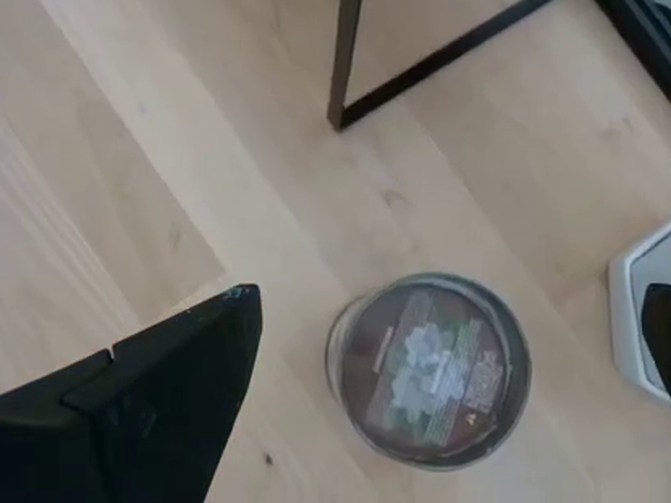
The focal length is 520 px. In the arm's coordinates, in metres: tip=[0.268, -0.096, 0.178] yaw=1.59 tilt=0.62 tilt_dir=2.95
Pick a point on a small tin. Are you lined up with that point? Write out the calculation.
Small tin: at (429, 369)
Spot straight below the gripper: (387, 326)
Error right in the image: about 0.018 m
Error up in the image: about -0.017 m
Image right, in the arm's axes = (cos(yaw), sin(yaw)) = (cos(1.59), sin(1.59)) = (-0.019, 1.000)
Image up, in the arm's axes = (-sin(yaw), cos(yaw)) = (-1.000, -0.019)
Move = error right * image right + error up * image up = 0.018 * (-0.019, 1.000) + (-0.017) * (-1.000, -0.019) = (0.017, 0.018) m
Goal = tip + move = (0.268, -0.096) + (0.017, 0.018) = (0.285, -0.078) m
Length of the move = sqrt(0.017^2 + 0.018^2) = 0.025 m
Lined up (within 0.02 m)? 0.025 >= 0.02, so no
